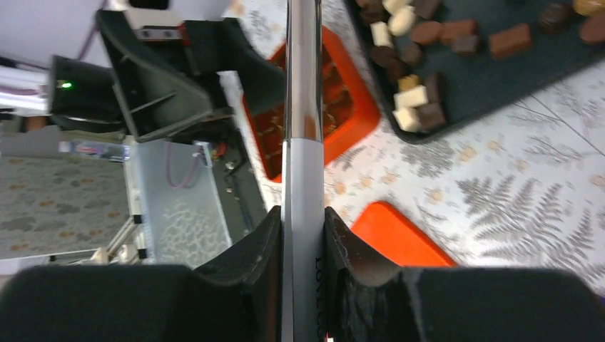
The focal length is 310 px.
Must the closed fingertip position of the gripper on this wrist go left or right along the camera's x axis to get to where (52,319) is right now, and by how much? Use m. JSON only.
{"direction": "left", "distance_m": 0.025}

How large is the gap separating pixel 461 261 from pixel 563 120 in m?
0.170

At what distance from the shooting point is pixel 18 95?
0.385 m

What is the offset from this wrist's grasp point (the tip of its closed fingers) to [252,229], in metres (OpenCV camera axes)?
(-0.097, 0.082, 0.420)

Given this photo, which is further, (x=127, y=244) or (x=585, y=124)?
(x=127, y=244)

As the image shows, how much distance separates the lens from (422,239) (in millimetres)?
356

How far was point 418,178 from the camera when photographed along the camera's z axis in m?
0.373

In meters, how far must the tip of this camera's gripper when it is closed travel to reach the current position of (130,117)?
0.172

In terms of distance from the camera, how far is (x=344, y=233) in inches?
4.18

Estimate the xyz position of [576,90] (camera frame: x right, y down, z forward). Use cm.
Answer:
(25.0, -7.7, 28.1)

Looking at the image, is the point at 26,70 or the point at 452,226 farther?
the point at 26,70

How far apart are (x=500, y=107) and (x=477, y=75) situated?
5.0 centimetres

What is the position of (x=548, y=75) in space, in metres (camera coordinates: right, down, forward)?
(0.234, -0.096, 0.293)

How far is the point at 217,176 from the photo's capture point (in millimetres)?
654

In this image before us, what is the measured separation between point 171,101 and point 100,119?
14.2cm

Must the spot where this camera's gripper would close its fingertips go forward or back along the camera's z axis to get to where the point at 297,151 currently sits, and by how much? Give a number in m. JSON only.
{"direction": "back", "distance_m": 0.023}

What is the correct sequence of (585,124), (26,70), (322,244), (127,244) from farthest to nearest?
(127,244), (26,70), (585,124), (322,244)

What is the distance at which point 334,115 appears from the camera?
17.35 inches

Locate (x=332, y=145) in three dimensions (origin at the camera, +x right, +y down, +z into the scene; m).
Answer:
(0.035, -0.038, 0.411)

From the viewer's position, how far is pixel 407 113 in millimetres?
358

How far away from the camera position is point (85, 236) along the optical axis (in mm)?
1929

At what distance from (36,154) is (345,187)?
8.107ft

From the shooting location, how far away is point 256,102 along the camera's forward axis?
30.8 centimetres

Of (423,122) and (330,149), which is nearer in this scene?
(423,122)

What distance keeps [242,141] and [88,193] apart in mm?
2030

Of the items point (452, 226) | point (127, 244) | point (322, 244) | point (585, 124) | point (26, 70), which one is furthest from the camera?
point (127, 244)

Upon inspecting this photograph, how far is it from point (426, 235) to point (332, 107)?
0.709 feet
